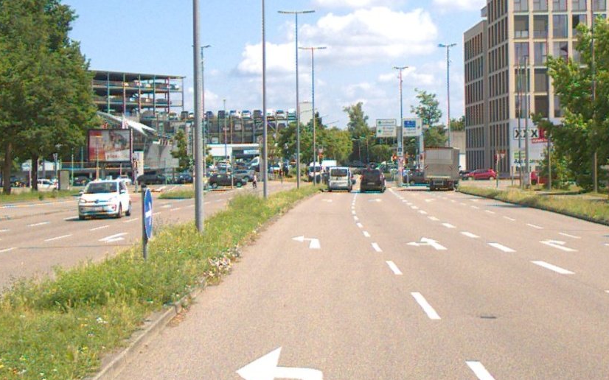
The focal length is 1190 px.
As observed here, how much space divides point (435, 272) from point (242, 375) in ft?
34.9

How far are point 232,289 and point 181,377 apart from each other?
7.15 m

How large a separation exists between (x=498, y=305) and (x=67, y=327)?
611 centimetres

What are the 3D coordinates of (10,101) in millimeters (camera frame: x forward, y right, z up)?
(75234, -18411, 5275)

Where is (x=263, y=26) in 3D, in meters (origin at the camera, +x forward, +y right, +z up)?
(53.39, -1.84, 6.97)

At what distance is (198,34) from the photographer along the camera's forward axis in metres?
26.1

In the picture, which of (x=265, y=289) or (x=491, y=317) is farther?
(x=265, y=289)

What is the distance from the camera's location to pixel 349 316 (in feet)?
43.9

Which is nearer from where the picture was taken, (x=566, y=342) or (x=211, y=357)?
(x=211, y=357)

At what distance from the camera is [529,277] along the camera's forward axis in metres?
19.0

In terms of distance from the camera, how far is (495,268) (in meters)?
20.6

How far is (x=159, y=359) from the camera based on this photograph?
10.2 metres

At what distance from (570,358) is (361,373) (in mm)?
2042

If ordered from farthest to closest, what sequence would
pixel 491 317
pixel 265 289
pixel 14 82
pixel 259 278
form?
pixel 14 82 > pixel 259 278 > pixel 265 289 > pixel 491 317

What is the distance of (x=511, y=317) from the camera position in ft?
44.4

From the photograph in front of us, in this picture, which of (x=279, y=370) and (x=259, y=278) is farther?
(x=259, y=278)

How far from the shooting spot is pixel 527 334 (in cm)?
1206

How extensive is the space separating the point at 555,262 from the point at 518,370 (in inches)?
517

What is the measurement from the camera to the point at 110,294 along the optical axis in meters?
12.4

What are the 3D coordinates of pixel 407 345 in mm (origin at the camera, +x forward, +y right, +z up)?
(11194, 971, -1396)

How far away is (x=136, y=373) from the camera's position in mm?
9401

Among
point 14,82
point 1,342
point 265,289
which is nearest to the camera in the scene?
point 1,342

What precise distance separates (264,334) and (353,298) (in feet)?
12.3
